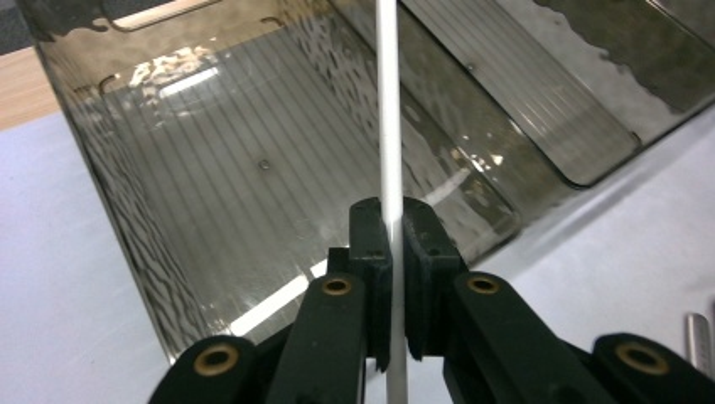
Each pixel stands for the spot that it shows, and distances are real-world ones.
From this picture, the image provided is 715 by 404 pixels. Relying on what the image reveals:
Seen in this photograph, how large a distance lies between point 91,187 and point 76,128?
7.7cm

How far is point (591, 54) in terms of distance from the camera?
28.5 centimetres

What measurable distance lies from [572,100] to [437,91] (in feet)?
0.46

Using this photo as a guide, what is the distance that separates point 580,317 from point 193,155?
27.3cm

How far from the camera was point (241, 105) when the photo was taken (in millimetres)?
268

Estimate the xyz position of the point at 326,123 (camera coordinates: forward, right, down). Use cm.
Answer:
(26.6, -2.3, -5.8)

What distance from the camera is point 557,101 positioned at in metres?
0.29

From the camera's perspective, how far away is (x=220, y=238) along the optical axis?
0.742ft

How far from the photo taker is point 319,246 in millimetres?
229

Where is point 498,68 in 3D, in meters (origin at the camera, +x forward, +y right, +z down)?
(0.303, 0.117, -0.112)

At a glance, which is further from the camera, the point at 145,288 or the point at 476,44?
the point at 476,44

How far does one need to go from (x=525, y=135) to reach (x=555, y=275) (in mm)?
106

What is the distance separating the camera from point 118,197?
17.1 centimetres

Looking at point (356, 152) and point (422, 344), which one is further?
point (356, 152)

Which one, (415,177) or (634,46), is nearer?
(415,177)

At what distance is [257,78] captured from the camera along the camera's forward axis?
279 millimetres

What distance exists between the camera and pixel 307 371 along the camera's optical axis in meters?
0.05
